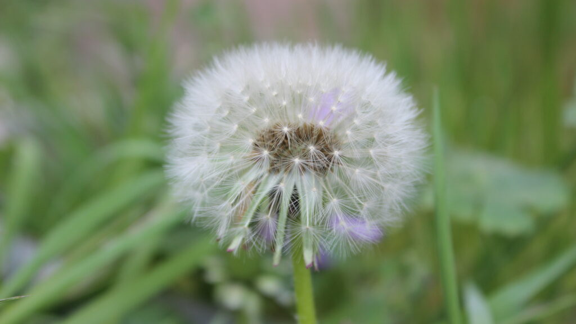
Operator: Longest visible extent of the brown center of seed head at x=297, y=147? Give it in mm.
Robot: Maybe 14 mm.
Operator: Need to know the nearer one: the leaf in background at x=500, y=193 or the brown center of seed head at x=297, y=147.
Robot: The brown center of seed head, by the look of it.
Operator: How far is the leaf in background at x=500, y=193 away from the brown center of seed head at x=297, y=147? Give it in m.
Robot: roughly 0.086 m
